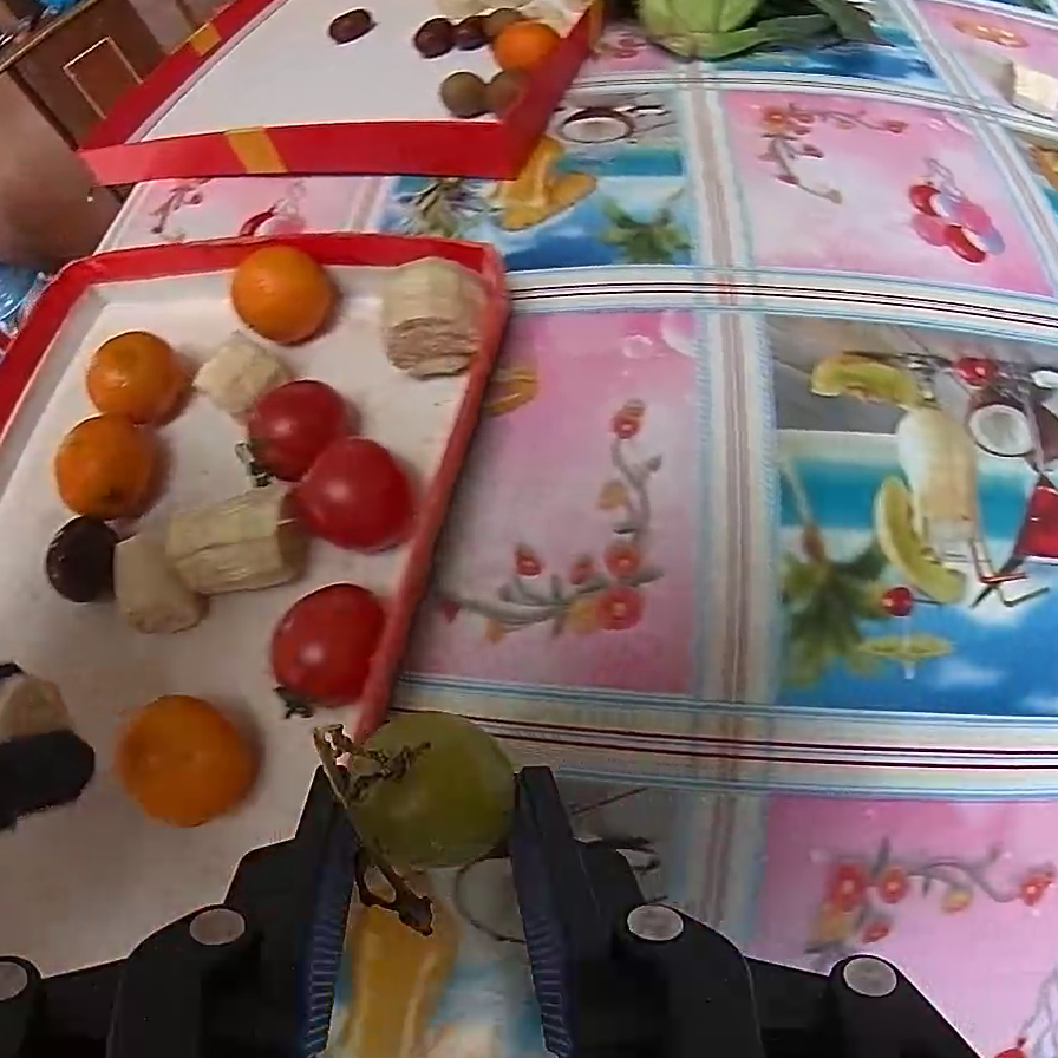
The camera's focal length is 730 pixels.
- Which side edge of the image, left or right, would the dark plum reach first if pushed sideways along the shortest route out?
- Left.
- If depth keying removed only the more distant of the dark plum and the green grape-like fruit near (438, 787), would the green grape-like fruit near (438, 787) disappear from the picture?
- No.
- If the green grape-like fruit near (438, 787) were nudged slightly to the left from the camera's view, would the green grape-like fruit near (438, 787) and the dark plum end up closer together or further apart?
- Closer together.
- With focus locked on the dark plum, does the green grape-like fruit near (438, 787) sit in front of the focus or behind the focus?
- In front of the focus.
